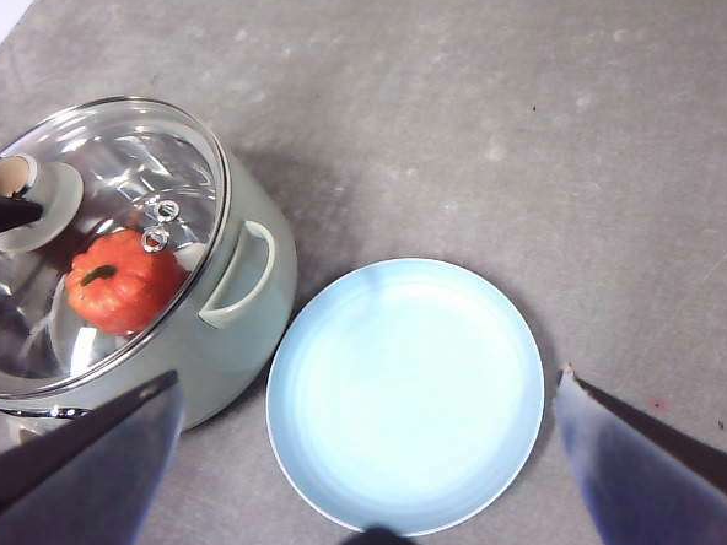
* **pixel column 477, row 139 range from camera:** 500mm
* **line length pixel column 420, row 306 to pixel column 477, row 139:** 171mm
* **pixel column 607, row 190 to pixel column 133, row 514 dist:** 423mm
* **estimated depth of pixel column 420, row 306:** 434mm
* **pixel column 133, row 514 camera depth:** 107mm
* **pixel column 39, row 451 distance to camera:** 88mm
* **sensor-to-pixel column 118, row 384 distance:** 341mm
